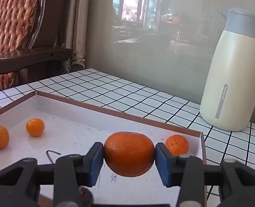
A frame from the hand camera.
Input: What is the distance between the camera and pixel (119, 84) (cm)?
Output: It's roughly 62.9 cm from the lens.
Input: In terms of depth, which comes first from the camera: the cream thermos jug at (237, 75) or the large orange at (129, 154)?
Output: The large orange sits closer.
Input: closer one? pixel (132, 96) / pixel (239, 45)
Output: Closer: pixel (239, 45)
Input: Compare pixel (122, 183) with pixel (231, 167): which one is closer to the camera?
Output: Going with pixel (231, 167).
